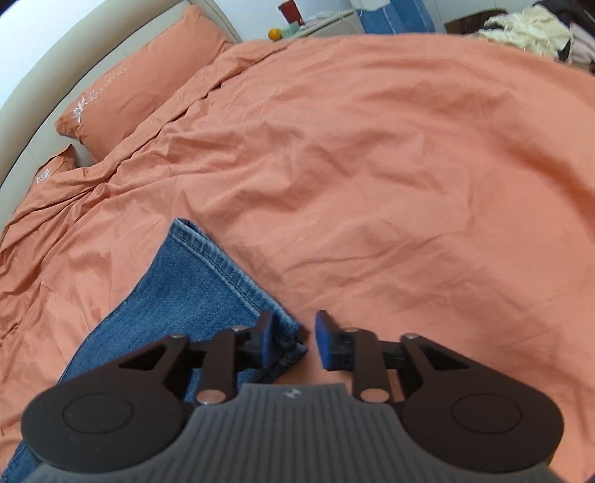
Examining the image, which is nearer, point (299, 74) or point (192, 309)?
point (192, 309)

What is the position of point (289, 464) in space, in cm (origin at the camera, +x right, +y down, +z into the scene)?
(-0.1, 3.7, 3.7)

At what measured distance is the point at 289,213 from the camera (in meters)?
0.208

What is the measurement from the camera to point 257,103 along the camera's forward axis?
342 millimetres

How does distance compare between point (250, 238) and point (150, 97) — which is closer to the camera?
point (250, 238)

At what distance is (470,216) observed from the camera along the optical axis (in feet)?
0.433

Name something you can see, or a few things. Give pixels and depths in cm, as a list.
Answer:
- leg hem [223,268]: 20.1 cm

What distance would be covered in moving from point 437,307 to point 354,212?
0.084m

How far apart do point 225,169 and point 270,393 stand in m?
0.263

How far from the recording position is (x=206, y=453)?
0.124 ft

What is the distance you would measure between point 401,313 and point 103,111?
0.954 meters

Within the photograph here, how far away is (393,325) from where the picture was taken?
0.442ft

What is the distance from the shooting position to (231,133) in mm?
294

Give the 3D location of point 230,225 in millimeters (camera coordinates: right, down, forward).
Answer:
(-55, -21, 232)

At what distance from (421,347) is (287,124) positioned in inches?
9.01

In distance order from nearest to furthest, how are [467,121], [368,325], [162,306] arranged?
[368,325] → [467,121] → [162,306]

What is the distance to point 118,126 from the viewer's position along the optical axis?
659mm

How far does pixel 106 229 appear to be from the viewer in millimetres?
387
